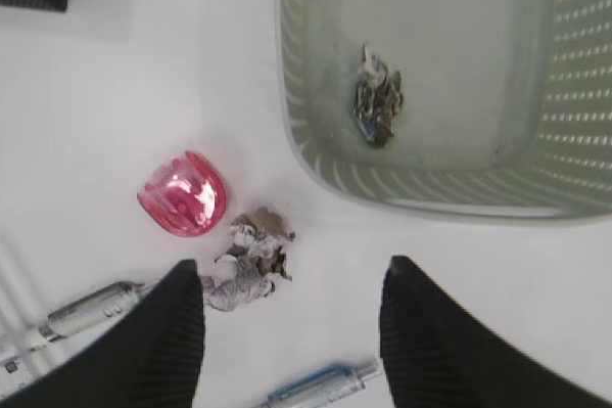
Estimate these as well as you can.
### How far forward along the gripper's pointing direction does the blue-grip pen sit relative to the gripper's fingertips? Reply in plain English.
Around 8.6 centimeters to go.

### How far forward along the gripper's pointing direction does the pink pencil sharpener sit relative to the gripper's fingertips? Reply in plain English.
Around 12.4 centimeters to go.

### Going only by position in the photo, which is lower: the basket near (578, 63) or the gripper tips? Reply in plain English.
In the photo, the gripper tips appear lower than the basket near (578, 63).

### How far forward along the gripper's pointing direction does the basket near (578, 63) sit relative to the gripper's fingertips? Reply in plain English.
Around 14.1 centimeters to go.

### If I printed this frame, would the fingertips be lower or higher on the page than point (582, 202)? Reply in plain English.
The fingertips are lower in the frame.

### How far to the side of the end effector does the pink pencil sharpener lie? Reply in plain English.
Best guess: 5.1 centimeters left.

